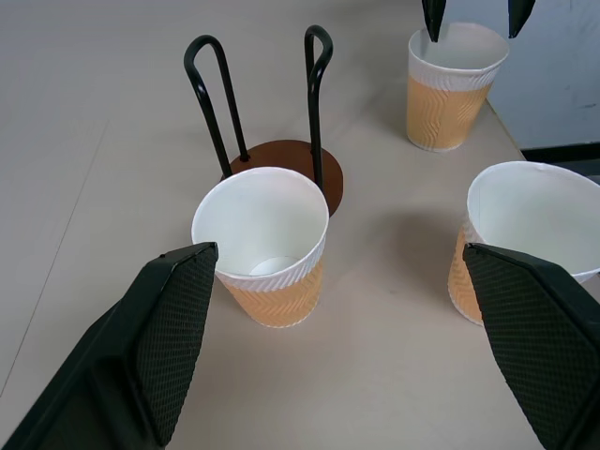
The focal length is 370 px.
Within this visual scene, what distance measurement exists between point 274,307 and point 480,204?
0.132 m

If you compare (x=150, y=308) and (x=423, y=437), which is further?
(x=423, y=437)

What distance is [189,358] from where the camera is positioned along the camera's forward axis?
0.273 ft

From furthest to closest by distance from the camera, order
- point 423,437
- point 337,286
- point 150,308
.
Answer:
point 337,286 > point 423,437 > point 150,308

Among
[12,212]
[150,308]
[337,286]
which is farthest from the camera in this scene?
[12,212]

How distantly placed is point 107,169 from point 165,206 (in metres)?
0.088

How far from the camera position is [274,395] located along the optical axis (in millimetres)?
223

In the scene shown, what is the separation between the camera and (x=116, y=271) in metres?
0.286

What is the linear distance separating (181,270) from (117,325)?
1.8 cm

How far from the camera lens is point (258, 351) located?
24.0cm

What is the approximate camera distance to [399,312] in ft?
0.814

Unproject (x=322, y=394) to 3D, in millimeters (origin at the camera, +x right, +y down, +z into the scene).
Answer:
(13, 101, 222)

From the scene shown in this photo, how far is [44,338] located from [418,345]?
10.19 inches

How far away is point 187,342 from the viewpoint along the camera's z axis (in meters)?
0.081

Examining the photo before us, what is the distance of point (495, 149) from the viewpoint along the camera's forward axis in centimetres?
32.7

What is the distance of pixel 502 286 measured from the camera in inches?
3.34

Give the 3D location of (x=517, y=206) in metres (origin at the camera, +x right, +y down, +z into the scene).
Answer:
(0.127, -0.012, 0.215)

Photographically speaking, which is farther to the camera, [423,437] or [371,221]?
[371,221]

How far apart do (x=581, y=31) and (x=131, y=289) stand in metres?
1.145

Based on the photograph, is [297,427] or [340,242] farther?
[340,242]

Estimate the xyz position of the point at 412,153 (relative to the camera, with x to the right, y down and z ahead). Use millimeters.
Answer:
(100, -67, 332)

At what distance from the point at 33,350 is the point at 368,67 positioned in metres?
0.408

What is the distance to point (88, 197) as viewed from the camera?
0.335m
